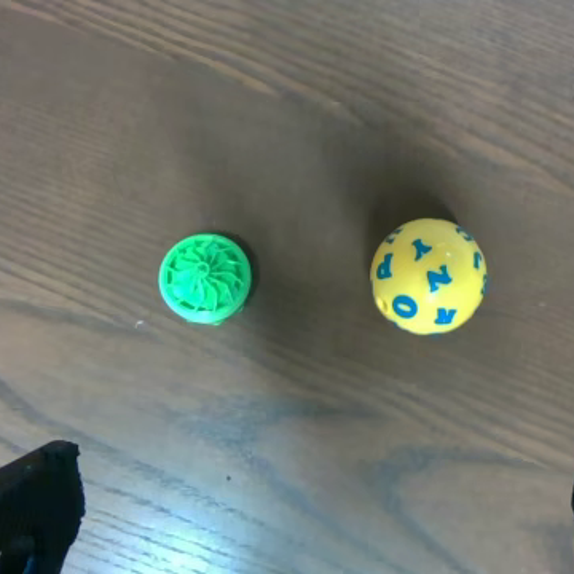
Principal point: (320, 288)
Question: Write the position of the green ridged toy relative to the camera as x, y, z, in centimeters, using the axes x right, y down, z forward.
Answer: [-6.4, -0.4, 29.0]

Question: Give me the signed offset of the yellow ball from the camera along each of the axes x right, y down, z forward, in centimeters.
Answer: [5.5, -1.0, 26.6]

